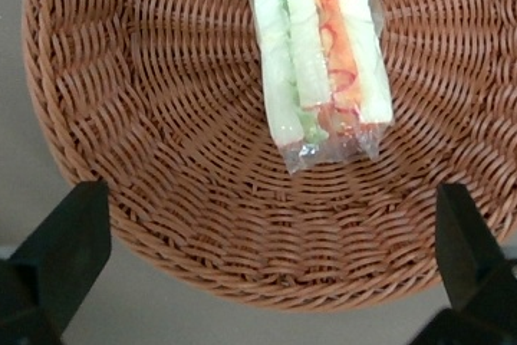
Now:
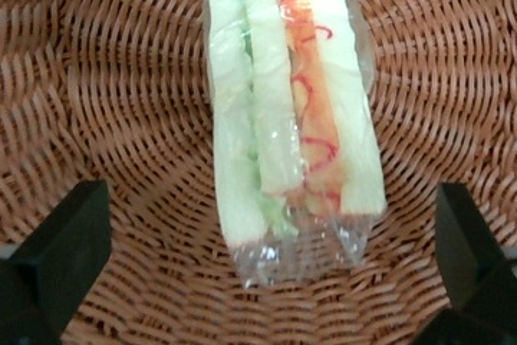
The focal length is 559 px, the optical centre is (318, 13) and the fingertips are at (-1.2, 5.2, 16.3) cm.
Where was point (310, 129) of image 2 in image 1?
[335, 62]
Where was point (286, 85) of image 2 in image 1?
[316, 32]
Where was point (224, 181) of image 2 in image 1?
[272, 100]
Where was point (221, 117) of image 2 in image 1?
[267, 55]
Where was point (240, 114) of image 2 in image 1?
[282, 52]
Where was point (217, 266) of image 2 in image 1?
[256, 199]
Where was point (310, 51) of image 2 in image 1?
[334, 6]
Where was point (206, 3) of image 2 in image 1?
out of view
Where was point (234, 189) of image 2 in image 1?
[280, 105]
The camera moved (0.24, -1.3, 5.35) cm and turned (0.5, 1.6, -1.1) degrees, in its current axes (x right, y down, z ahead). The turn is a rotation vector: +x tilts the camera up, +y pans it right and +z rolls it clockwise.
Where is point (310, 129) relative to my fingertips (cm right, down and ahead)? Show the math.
In image 1: (335, 62)
Lens distortion: small
Without the rotation = (335, 62) rotated by (-0.5, -1.6, 1.1) degrees = (318, 67)
Parallax in y = 67 - 129 = -62 px
Pixels from centre = 67 - 13 = 54 px
Depth = (focal length × move down - pixels from centre × move ahead) / parallax = (559 × (-1.3) - 54 × 5.35) / (-62) = (-726.7 - 288.9) / (-62) = -1015.6 / (-62) = 16.4 cm
Right of the camera = (x - centre x) × depth / focal length = (310 - 318) × 16.4 / 559 = -0.2 cm
Down from the camera = (y - centre y) × depth / focal length = (129 - 13) × 16.4 / 559 = 3.4 cm
From the fingertips = (right, down, depth) - fingertips = (-0.2, 3.4, 16.4) - (-1.2, 5.2, 16.3) = (1.0, -1.8, 0.1) cm
Would the fingertips close on that exact spot? maybe
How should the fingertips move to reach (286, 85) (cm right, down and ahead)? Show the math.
In image 1: (316, 32)
Lens distortion: small
Without the rotation = (316, 32) rotated by (-0.5, -1.6, 1.1) degrees = (300, 37)
Parallax in y = 37 - 85 = -48 px
Pixels from centre = 37 - 13 = 24 px
Depth = (focal length × move down - pixels from centre × move ahead) / parallax = (559 × (-1.3) - 24 × 5.35) / (-48) = (-726.7 - 128.4) / (-48) = -855.1 / (-48) = 17.8 cm
Right of the camera = (x - centre x) × depth / focal length = (286 - 318) × 17.8 / 559 = -1.0 cm
Down from the camera = (y - centre y) × depth / focal length = (85 - 13) × 17.8 / 559 = 2.3 cm
From the fingertips = (right, down, depth) - fingertips = (-1.0, 2.3, 17.8) - (-1.2, 5.2, 16.3) = (0.2, -2.9, 1.5) cm
Would the fingertips close on that exact spot? no
